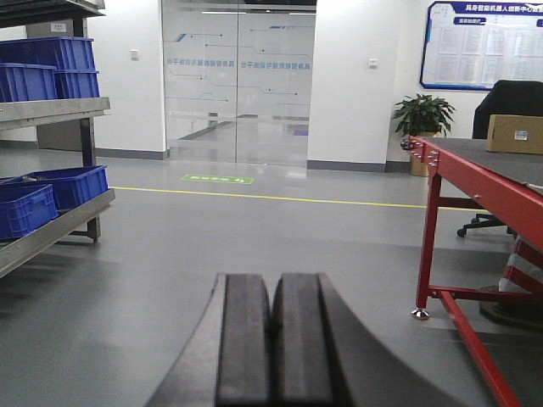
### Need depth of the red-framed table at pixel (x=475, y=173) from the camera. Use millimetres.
I'd estimate 1346mm.

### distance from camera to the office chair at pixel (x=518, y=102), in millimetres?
Estimated at 2763mm.

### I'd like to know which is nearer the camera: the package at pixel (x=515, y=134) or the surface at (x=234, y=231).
Closer: the package at pixel (x=515, y=134)

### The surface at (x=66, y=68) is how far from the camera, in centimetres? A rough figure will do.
Approximately 200cm.

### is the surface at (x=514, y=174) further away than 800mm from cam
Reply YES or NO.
YES

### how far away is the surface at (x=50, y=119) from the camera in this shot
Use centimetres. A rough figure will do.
I'd estimate 182cm.

